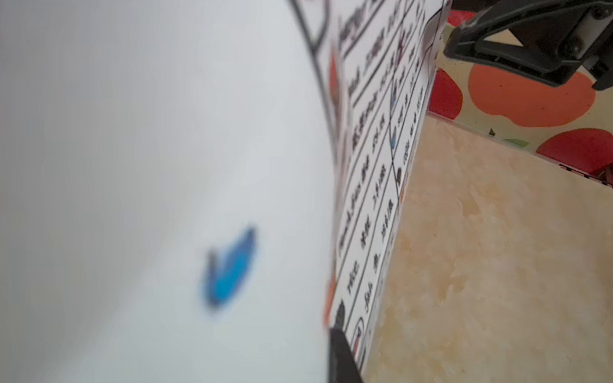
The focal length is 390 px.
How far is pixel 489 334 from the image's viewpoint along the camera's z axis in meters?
0.465

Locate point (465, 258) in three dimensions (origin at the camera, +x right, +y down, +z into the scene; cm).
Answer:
(20.1, 7.5, 50.9)

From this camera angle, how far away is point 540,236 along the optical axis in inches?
21.55

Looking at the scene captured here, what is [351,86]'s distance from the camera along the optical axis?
0.074 metres

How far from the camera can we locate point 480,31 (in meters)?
0.163

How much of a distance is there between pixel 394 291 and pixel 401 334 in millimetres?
42

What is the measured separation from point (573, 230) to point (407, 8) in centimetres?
58.6

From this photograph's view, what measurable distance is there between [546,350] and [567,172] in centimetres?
28.9

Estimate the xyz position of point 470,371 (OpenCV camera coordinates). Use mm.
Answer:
(174, 172, 442)

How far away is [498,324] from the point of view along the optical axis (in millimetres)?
474

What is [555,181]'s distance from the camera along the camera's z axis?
607 mm

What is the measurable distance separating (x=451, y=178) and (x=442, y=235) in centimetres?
9.4

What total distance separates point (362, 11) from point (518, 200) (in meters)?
0.588

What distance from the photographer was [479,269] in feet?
1.658

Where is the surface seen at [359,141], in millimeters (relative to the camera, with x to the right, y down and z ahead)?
(13, -12, 92)

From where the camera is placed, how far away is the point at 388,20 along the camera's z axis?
89 mm

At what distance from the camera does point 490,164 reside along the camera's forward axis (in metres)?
0.600
